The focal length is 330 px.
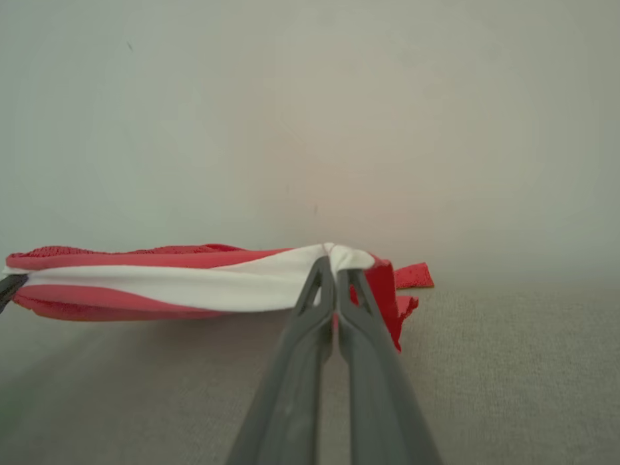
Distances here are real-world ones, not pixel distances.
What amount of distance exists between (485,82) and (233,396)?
1.180 ft

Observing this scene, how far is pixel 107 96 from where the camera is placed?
470 mm

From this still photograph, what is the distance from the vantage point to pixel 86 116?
0.505 meters

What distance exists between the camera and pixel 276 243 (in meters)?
0.528

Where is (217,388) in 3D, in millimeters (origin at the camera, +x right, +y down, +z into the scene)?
(-68, 116, 249)

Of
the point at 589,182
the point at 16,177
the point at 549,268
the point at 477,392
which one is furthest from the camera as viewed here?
the point at 16,177

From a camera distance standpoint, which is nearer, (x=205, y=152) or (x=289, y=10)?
(x=289, y=10)

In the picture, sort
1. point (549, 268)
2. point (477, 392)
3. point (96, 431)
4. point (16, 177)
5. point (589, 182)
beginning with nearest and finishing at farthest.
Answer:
point (477, 392) → point (96, 431) → point (589, 182) → point (549, 268) → point (16, 177)

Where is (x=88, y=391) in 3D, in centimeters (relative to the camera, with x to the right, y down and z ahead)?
(-17.7, 12.7, 27.5)

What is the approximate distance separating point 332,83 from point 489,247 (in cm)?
28.7

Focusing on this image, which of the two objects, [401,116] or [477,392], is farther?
[401,116]

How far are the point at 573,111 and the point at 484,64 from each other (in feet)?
0.333

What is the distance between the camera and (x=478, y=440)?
178 millimetres

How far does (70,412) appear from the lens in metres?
0.260

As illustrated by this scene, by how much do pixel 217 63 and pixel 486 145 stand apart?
1.054 ft

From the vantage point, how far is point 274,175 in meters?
0.457

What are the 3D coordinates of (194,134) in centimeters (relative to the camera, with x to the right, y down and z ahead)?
(-15.5, -13.3, 45.9)

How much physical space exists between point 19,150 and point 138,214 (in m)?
0.234

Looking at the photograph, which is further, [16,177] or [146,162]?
[16,177]

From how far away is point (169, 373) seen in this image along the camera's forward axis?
0.896 ft

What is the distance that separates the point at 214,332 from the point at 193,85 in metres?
0.300

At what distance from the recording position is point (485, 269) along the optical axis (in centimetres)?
43.2

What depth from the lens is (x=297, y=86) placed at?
1.230ft
